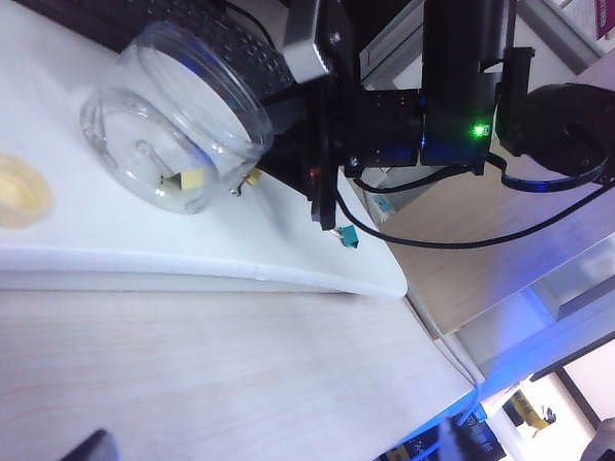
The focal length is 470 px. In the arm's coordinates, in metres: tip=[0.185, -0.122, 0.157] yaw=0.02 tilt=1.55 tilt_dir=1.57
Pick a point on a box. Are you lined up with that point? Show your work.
Box: at (179, 114)
Going straight down, the gripper lands: below the picture
Error right in the picture ≈ -0.058 m
Error up in the picture ≈ 0.189 m
Picture right, in the arm's axes = (cos(yaw), sin(yaw)) = (cos(0.02), sin(0.02)) = (1.000, 0.020)
Picture up, in the arm's axes = (-sin(yaw), cos(yaw)) = (-0.020, 1.000)
Move = error right · picture right + error up · picture up = -0.058 · (1.000, 0.020) + 0.189 · (-0.020, 1.000) = (-0.062, 0.188) m
Target = tip + move = (0.185, -0.122) + (-0.062, 0.188) = (0.123, 0.066) m
Distance to move = √((-0.062)² + 0.188²) = 0.198 m
Lined up (within 0.02 m)? 0.198 ≥ 0.02, so no
